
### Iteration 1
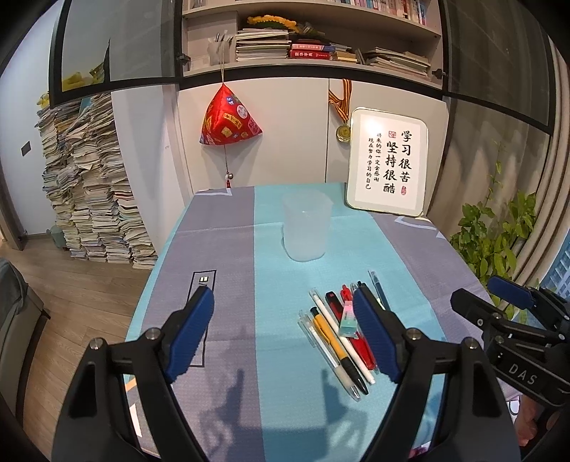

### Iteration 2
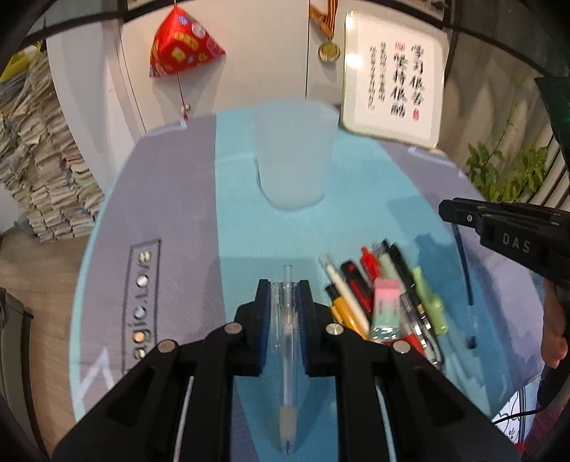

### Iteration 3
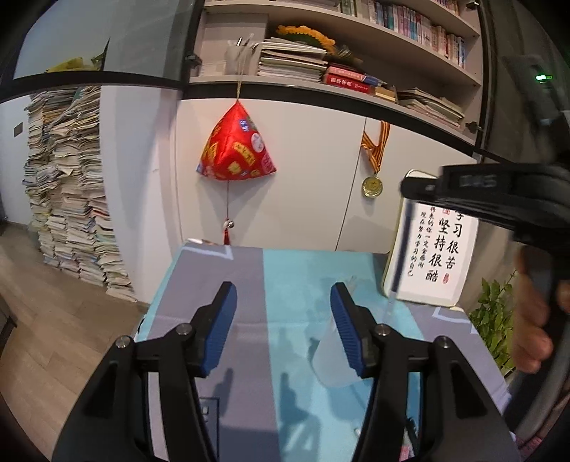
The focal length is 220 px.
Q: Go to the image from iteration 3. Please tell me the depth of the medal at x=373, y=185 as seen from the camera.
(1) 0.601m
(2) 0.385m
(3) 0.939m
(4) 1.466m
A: 1
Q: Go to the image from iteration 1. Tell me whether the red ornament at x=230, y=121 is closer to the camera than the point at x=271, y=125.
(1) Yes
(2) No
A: 1
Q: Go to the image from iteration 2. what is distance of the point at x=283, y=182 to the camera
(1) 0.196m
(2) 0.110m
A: 1
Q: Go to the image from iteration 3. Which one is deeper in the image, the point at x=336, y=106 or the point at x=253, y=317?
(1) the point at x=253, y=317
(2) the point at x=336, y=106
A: 2
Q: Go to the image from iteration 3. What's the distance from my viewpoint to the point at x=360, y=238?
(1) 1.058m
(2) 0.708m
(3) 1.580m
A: 2
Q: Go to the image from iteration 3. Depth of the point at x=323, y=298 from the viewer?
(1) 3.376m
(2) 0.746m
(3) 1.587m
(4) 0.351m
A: 4
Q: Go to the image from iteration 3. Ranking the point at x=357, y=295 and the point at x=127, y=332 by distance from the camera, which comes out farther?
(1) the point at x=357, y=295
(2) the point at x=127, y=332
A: 2
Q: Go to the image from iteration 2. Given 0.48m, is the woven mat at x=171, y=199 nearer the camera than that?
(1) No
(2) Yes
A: 2
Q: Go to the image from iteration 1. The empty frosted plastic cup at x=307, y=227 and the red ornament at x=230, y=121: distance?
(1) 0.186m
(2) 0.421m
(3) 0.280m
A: 2
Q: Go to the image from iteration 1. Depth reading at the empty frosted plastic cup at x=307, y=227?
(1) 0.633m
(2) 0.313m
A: 2
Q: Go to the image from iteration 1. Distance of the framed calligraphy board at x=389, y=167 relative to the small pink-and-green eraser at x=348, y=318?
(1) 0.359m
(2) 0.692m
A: 1
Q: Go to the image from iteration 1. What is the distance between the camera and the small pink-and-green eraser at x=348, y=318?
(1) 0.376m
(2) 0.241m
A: 2
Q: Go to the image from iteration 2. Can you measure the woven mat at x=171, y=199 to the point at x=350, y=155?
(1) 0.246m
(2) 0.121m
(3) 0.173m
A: 1
